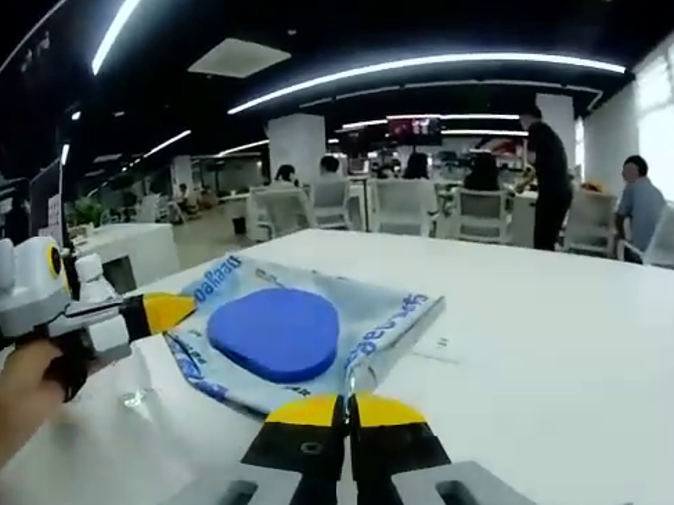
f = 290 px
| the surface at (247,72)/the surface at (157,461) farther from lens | The surface at (247,72). |
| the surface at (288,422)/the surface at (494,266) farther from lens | The surface at (494,266). |
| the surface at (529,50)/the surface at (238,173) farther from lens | The surface at (238,173). |
